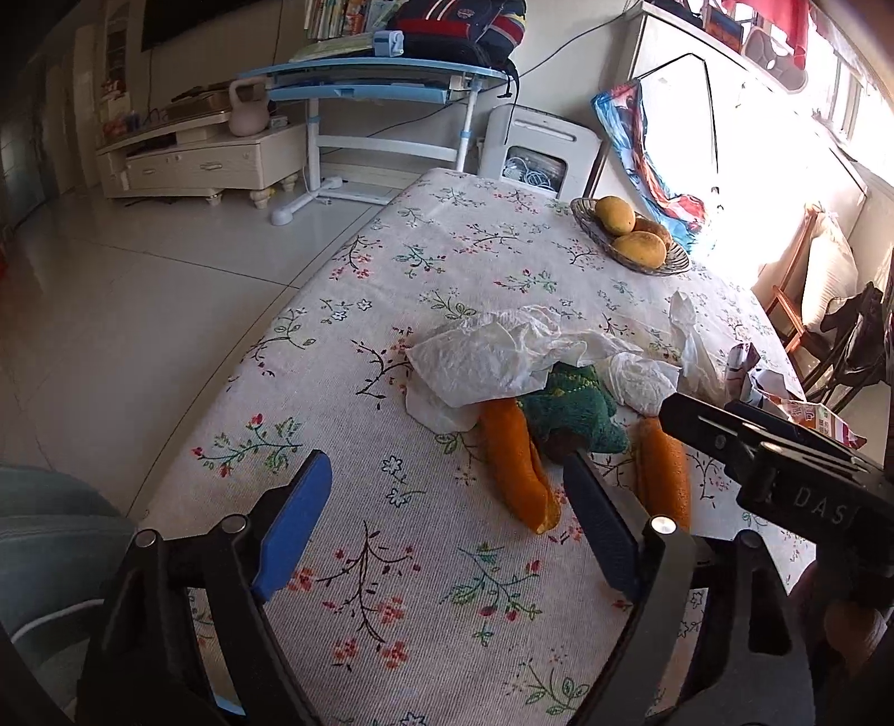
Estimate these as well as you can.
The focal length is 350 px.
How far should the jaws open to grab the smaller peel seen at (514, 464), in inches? Close to 0.8 in.
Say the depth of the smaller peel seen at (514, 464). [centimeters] The camera is 13.2 cm from the smaller peel seen at (514, 464).
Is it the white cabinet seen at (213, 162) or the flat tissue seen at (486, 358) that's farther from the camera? the white cabinet
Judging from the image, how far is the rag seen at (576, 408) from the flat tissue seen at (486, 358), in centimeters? The distance is about 4.6 cm.
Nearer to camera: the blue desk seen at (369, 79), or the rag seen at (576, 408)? The rag is closer.
